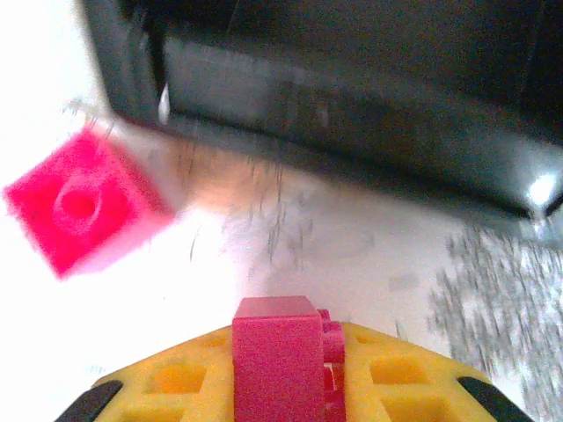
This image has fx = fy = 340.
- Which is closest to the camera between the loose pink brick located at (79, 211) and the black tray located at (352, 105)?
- It looks like the black tray is nearer.
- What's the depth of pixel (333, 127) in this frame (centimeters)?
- The camera is 7.7 cm from pixel (333, 127).
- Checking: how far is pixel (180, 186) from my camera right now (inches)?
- 4.5 in.
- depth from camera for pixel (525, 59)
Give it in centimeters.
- I'd estimate 10.8 cm.
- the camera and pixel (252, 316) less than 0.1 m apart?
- Yes
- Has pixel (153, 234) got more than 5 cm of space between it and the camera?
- Yes
